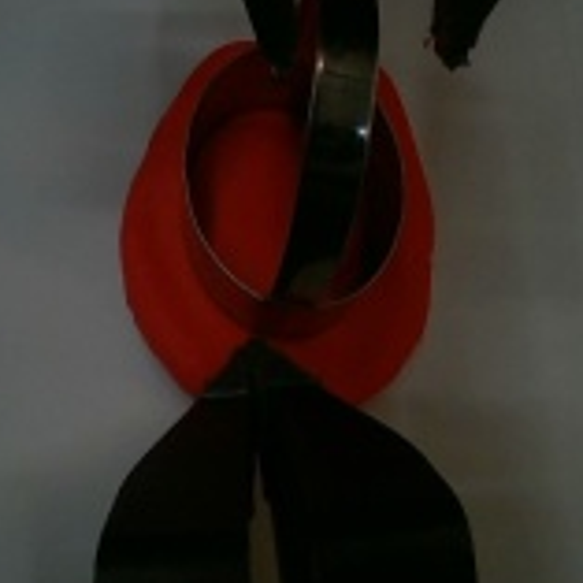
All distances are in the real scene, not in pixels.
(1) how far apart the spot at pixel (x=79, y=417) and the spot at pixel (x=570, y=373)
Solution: About 14.5 cm.
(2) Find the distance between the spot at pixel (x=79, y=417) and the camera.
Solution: The depth is 15.4 cm.
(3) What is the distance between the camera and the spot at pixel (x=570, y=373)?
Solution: Around 18.4 cm.
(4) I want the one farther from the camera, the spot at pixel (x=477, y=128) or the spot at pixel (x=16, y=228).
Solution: That would be the spot at pixel (x=477, y=128).
